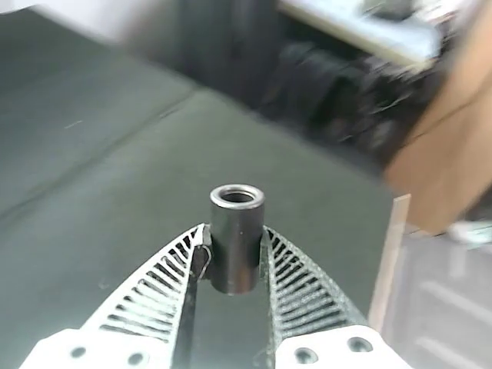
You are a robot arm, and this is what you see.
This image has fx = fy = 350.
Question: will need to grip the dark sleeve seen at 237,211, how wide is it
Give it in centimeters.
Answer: ~1.8 centimeters

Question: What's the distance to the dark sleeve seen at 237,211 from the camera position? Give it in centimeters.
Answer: ~11.8 centimeters

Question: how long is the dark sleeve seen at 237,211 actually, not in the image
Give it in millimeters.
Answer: ~41 millimeters

